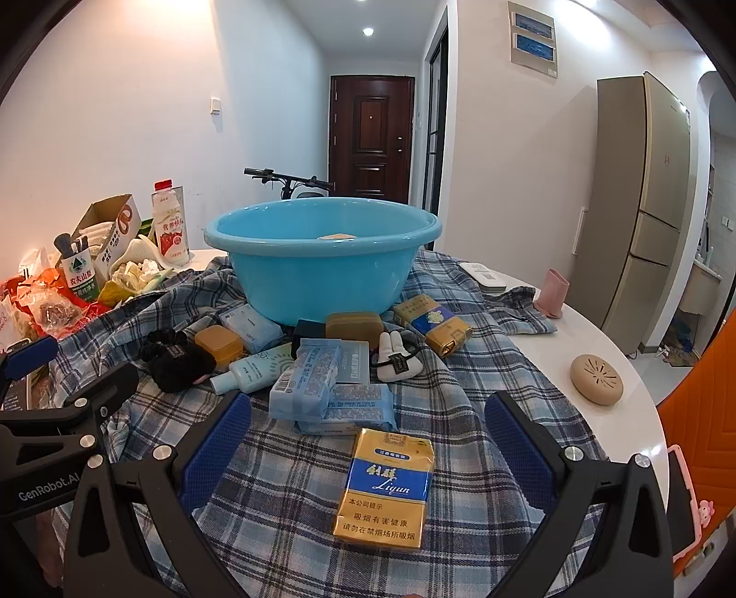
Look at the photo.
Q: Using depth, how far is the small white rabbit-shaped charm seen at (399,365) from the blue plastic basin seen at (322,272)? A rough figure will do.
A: Looks like 11 cm.
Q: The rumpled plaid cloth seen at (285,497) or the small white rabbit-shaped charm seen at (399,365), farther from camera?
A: I'd go with the small white rabbit-shaped charm.
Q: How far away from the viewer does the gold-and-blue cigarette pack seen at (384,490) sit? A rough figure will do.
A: Roughly 15 cm from the viewpoint.
